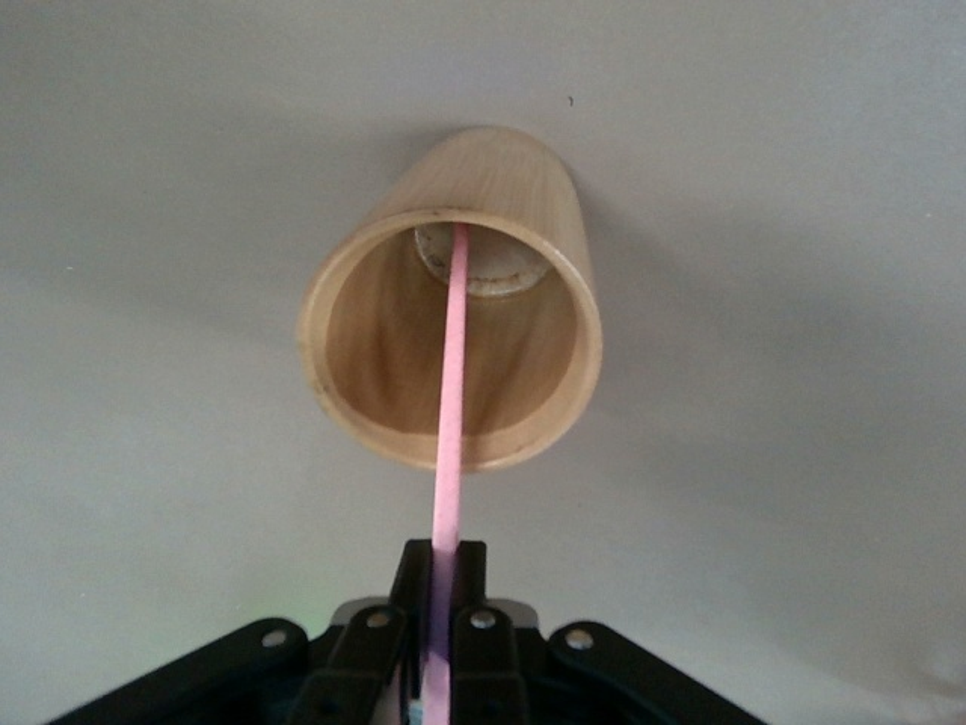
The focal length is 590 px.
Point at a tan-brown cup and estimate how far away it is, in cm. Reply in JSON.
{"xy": [373, 308], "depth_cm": 20.4}
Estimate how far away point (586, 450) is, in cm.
32.5
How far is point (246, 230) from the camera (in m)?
0.278
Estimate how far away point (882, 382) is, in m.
0.286
